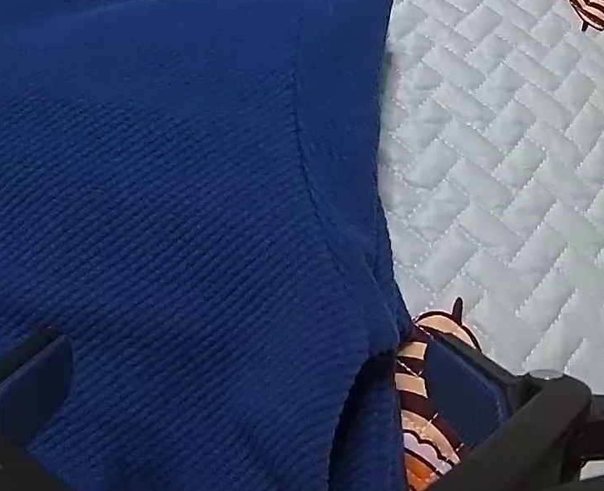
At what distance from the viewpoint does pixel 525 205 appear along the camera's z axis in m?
0.270

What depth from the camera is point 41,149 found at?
0.219 meters

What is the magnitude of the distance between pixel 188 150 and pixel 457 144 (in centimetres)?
12.6

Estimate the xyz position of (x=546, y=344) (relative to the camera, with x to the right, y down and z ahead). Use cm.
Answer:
(10.3, 4.3, 24.7)

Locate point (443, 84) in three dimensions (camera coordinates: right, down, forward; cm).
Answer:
(6.9, -7.7, 29.0)

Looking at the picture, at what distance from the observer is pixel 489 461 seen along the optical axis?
0.072 metres

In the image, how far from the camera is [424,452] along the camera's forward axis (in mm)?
231

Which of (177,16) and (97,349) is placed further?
(177,16)

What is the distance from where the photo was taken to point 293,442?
0.196 metres

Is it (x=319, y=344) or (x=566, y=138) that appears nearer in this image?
(x=319, y=344)

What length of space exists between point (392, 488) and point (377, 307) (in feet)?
0.224

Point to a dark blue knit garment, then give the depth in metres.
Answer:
(133, 166), 0.222 metres

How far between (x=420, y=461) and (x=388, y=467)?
0.024 m

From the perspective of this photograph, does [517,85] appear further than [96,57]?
Yes

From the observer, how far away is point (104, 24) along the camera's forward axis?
249mm

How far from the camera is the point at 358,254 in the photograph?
212mm

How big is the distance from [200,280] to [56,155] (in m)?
0.073

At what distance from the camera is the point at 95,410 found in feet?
0.658
